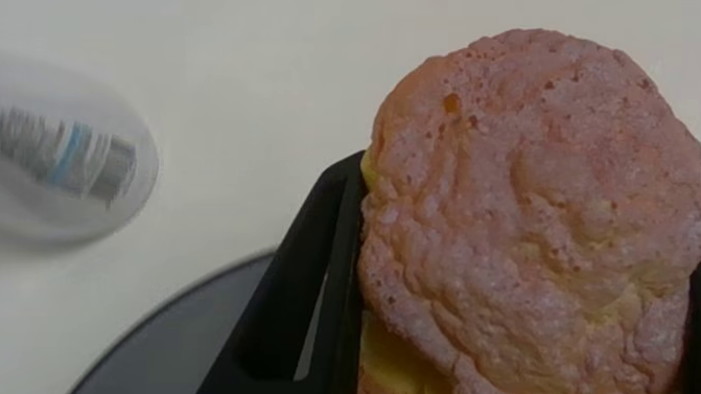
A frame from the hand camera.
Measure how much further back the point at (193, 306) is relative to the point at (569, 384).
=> about 12.2 cm
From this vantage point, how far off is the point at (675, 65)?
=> about 20.0 cm
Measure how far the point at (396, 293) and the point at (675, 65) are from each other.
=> about 15.6 cm
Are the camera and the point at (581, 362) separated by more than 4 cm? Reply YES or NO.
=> YES
